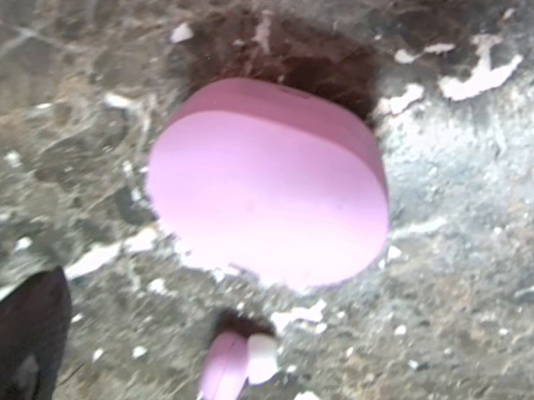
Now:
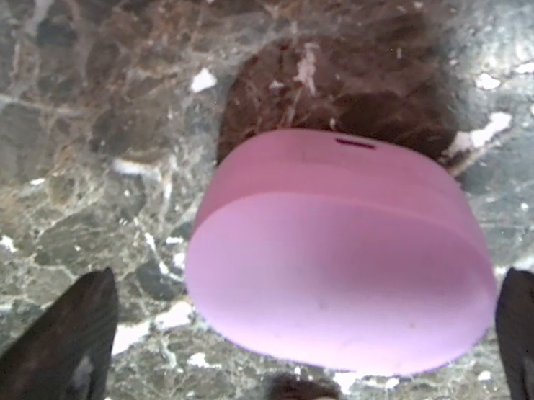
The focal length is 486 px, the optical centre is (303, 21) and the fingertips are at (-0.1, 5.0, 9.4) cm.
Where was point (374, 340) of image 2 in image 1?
[288, 242]
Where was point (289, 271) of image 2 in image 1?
[229, 174]
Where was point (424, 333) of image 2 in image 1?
[338, 244]
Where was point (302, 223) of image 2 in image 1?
[242, 138]
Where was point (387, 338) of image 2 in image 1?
[298, 241]
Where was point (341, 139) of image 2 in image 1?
[285, 89]
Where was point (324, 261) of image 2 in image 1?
[258, 170]
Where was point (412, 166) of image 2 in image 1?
[339, 114]
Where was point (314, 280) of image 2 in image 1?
[249, 184]
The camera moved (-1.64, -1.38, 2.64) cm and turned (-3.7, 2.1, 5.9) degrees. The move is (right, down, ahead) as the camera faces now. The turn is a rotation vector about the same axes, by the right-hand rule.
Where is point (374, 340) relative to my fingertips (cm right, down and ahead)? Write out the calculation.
Same point in image 1: (288, 242)
Lens distortion: small
With the camera's turn undone = (288, 242) rotated by (3.7, -2.1, -5.9) degrees = (291, 207)
Parallax in y = 207 - 340 = -133 px
Pixels from centre = 207 - 21 = 186 px
Depth = (focal length · move down - pixels from centre · move ahead) / parallax = (486 · (-1.38) - 186 · 2.64) / (-133) = (-670.68 - 491.04) / (-133) = -1161.72 / (-133) = 8.7 cm
Right of the camera ≈ 1.3 cm
Down from the camera ≈ 5.3 cm
Offset = (right, down, depth) - fingertips = (1.3, 5.3, 8.7) - (-0.1, 5.0, 9.4) = (1.4, 0.3, -0.7) cm
Between the fingers? yes
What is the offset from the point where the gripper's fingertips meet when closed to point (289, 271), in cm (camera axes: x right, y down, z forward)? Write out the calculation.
Same point in image 1: (229, 174)
Lens distortion: small
With the camera's turn undone = (229, 174) rotated by (3.7, -2.1, -5.9) degrees = (227, 149)
Parallax in y = 149 - 271 = -122 px
Pixels from centre = 149 - 21 = 128 px
Depth = (focal length · move down - pixels from centre · move ahead) / parallax = (486 · (-1.38) - 128 · 2.64) / (-122) = (-670.68 - 337.92) / (-122) = -1008.6 / (-122) = 8.3 cm
Right of the camera ≈ -0.2 cm
Down from the camera ≈ 4.0 cm
Offset = (right, down, depth) - fingertips = (-0.2, 4.0, 8.3) - (-0.1, 5.0, 9.4) = (-0.1, -1.0, -1.1) cm
Between the fingers? maybe
